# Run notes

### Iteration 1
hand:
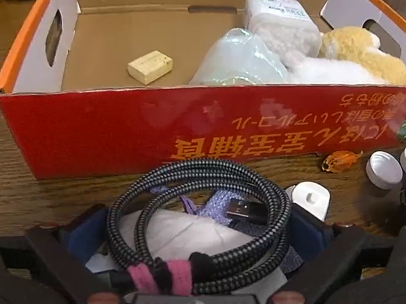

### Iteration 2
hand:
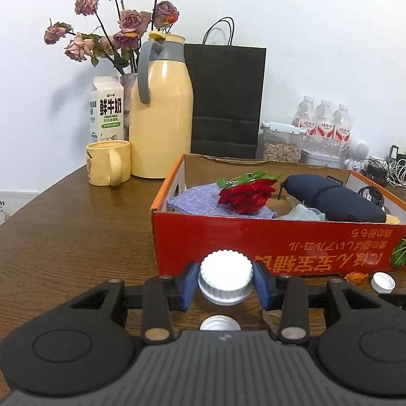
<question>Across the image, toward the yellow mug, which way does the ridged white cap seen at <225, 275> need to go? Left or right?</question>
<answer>left</answer>
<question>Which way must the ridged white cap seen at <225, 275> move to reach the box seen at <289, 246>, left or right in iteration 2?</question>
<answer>right</answer>
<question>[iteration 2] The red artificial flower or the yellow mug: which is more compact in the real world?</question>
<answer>the red artificial flower</answer>
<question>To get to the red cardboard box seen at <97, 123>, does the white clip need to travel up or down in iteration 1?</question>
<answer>up</answer>
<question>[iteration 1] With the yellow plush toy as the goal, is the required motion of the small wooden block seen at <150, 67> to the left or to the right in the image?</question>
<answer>right</answer>
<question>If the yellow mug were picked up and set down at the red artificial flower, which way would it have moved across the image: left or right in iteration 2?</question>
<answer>right</answer>
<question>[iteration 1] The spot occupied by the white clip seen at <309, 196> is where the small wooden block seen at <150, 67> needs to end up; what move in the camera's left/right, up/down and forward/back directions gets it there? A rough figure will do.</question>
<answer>right by 10 centimeters, down by 9 centimeters, back by 7 centimeters</answer>
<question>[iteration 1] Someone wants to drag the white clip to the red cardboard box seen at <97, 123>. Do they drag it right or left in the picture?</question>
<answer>left</answer>
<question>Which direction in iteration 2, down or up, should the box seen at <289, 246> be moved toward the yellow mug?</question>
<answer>up</answer>
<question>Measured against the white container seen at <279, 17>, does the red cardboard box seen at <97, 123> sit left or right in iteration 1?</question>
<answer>left</answer>
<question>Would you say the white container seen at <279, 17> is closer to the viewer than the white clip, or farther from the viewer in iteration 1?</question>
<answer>farther</answer>
